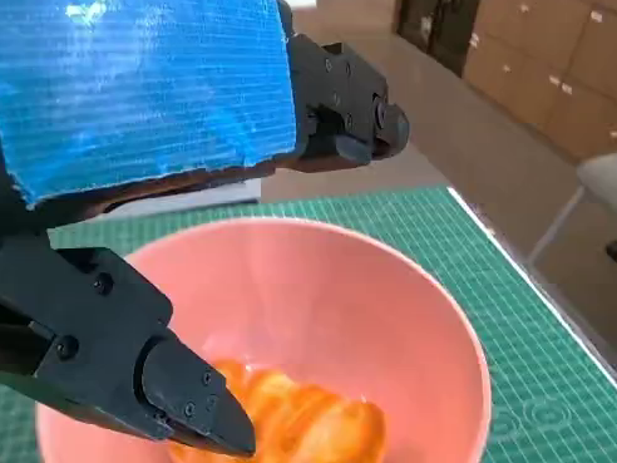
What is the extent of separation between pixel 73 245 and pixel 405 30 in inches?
125.62

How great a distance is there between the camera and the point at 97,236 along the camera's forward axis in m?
0.426

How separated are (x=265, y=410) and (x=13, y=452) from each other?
15.6cm

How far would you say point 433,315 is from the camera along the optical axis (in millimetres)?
264

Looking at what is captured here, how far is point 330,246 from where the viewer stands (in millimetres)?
301

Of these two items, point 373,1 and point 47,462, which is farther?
point 373,1

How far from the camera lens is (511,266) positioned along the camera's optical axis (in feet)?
1.388

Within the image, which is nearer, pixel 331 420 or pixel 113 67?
pixel 113 67

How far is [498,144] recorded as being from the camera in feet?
7.039

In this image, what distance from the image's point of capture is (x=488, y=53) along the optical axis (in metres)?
2.418

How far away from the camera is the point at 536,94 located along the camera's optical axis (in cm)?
215.7

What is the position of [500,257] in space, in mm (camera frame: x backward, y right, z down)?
(-432, 168, 23)

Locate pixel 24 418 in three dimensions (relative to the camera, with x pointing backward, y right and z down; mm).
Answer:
(-285, -171, 112)

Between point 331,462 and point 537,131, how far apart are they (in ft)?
7.496

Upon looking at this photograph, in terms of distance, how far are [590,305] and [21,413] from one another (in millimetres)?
1533

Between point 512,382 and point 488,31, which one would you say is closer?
point 512,382

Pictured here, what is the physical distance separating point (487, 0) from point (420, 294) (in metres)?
2.519

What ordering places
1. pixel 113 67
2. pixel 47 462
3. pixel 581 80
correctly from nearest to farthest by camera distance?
pixel 113 67
pixel 47 462
pixel 581 80

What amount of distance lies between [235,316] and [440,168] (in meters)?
1.788

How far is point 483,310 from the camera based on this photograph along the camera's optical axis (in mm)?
379

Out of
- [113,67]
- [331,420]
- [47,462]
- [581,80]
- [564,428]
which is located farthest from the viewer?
[581,80]

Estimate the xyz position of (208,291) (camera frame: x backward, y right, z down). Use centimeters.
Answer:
(-28.8, -5.9, 3.6)

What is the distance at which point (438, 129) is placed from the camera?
2.242 m
